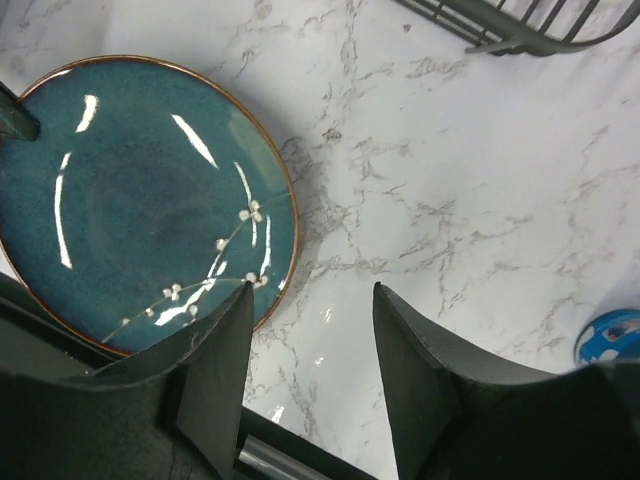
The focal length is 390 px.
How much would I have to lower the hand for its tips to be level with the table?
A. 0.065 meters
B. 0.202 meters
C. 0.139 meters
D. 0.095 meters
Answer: C
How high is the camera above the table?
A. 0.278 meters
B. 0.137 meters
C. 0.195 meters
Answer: A
